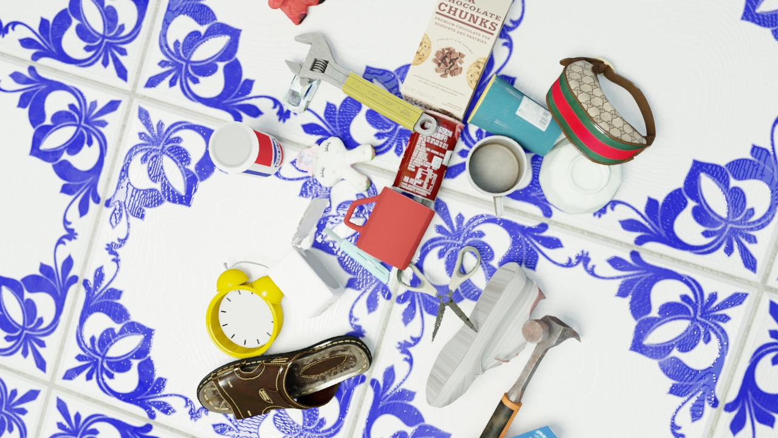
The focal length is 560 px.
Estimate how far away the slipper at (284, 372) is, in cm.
82.7
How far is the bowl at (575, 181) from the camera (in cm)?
79.4
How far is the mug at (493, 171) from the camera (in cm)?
80.3
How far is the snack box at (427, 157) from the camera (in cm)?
81.4
